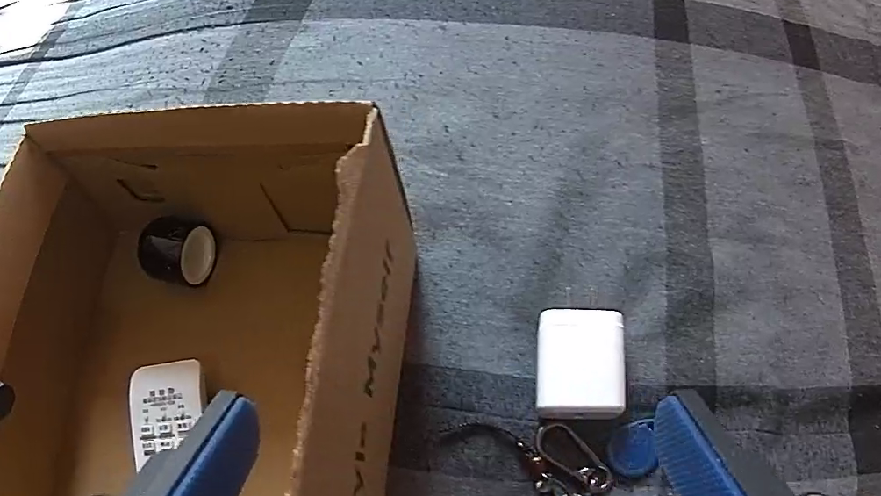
To place the larger white charger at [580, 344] at the cardboard box at [297, 320], the robot would have to move it horizontally to the left in the image.
Since the larger white charger won't move, the white remote control must go to the right in the image to meet it.
Vertical direction in the photo, the cardboard box at [297, 320] to the white remote control: down.
